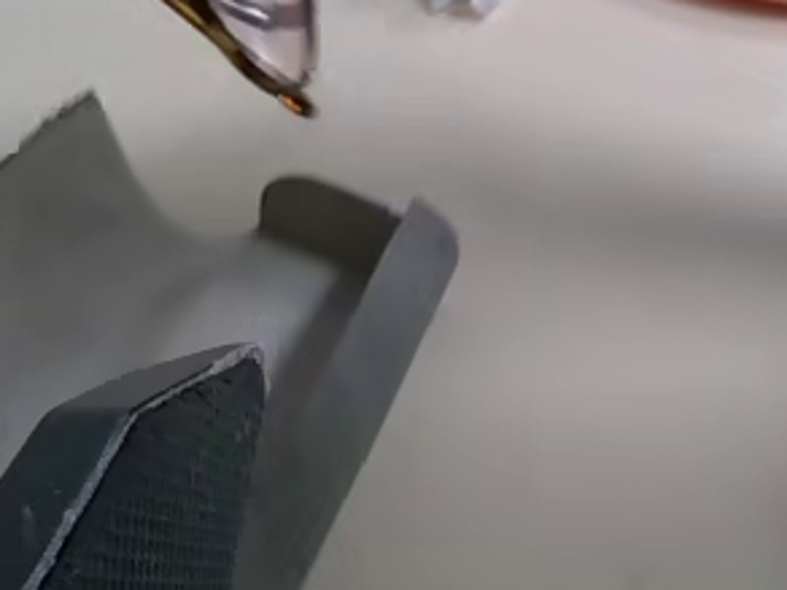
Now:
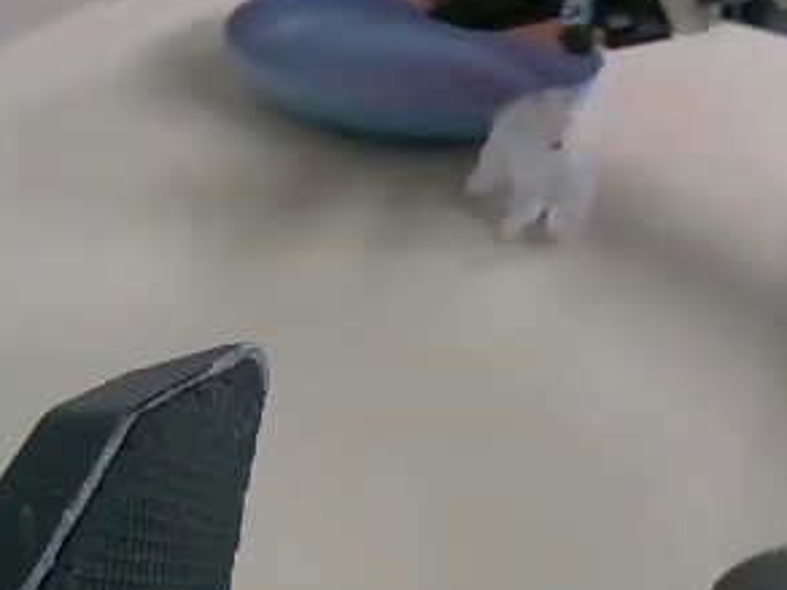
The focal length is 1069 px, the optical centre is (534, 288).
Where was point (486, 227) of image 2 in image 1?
[420, 0]
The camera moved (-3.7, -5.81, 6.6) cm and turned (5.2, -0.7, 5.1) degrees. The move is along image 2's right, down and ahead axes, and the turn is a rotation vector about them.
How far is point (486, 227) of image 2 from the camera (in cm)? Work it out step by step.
In image 1: (420, 0)
Lens distortion: small
With the camera's turn undone = (420, 0) rotated by (-5.2, 0.7, -5.1) degrees = (415, 112)
Parallax in y = 112 - 227 = -115 px
Pixels from centre = 112 - 288 = -176 px
Depth = (focal length * move down - pixels from centre * move ahead) / parallax = (1069 * (-5.81) - (-176) * 6.6) / (-115) = (-6210.89 - (-1161.6)) / (-115) = -5049.29 / (-115) = 43.9 cm
